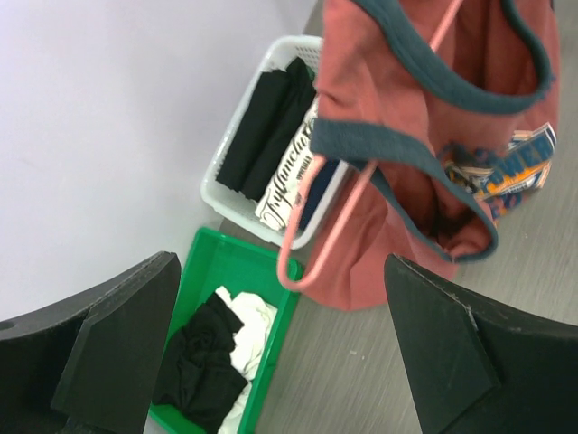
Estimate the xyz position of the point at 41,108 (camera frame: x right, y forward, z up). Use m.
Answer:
(-0.318, 0.448, 0.142)

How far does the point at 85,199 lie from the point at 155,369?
0.489 meters

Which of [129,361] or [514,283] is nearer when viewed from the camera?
[129,361]

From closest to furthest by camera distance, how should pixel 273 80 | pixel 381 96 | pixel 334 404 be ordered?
pixel 381 96, pixel 334 404, pixel 273 80

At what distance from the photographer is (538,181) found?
1.400 ft

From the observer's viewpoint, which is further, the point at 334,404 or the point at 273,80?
the point at 273,80

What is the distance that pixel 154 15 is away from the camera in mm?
521

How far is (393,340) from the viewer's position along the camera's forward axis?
0.541 metres

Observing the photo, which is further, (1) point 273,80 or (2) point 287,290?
(1) point 273,80

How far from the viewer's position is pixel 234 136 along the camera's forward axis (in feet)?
2.167

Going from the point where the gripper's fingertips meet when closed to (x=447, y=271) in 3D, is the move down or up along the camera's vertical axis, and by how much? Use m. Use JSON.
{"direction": "down", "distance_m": 0.055}

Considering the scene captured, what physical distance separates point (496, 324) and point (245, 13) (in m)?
0.707

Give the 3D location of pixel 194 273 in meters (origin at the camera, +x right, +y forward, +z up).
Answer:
(-0.194, 0.724, -0.111)

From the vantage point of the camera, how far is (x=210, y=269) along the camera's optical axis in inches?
29.49

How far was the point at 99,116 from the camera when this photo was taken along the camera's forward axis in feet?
1.662

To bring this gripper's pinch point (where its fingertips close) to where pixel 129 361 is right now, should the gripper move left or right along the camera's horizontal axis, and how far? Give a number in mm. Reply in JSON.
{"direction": "left", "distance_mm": 43}

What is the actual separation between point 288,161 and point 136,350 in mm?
503

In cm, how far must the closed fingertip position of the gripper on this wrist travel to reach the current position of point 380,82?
9.9

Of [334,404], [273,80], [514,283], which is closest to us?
[514,283]

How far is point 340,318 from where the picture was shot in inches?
23.25

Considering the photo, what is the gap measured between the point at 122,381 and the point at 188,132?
58.5 cm

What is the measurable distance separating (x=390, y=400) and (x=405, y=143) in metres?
0.461

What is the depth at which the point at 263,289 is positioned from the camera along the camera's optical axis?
675 millimetres

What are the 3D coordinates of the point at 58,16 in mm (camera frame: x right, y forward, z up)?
(-286, 433, 250)

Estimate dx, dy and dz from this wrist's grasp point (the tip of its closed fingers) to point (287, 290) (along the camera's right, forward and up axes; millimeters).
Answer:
(0, 438, -100)

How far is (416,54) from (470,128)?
0.137 m

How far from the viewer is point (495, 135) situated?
11.37 inches
